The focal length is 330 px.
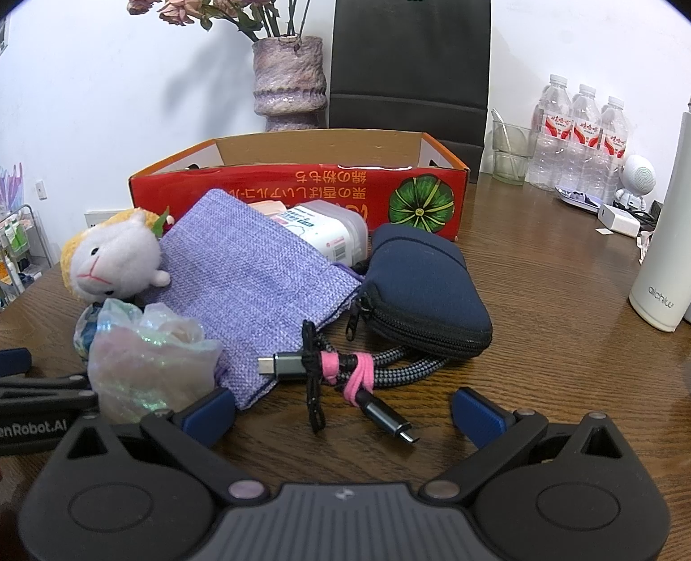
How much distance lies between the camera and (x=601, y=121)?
16.53 inches

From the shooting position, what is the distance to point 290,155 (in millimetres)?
476

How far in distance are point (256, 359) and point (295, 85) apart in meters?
0.491

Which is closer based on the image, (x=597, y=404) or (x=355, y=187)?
(x=597, y=404)

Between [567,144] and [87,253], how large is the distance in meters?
0.663

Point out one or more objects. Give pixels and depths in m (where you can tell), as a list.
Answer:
- navy zip case (426, 291): 0.154 m
- braided grey cable (345, 371)
- open red cardboard box (296, 194): 0.279 m
- brown wooden table (547, 304): 0.220 m
- purple woven pouch (251, 286): 0.180 m

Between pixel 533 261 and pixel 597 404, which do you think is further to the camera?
pixel 533 261

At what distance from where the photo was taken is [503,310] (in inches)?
8.38

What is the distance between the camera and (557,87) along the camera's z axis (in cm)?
42.6

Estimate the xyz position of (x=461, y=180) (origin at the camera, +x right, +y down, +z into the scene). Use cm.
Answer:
(9.7, -8.6, 26.1)

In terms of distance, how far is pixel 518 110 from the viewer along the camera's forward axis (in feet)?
1.640

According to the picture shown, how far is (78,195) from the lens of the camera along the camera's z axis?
907mm

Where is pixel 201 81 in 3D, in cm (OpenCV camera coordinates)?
(-32.9, -47.1, 62.2)

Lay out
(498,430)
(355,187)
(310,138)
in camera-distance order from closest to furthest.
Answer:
(498,430)
(355,187)
(310,138)

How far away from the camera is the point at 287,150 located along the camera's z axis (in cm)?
47.2

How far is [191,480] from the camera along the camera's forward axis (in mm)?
51

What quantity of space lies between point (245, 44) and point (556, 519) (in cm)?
79.6

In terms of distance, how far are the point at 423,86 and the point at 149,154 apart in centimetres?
72.7
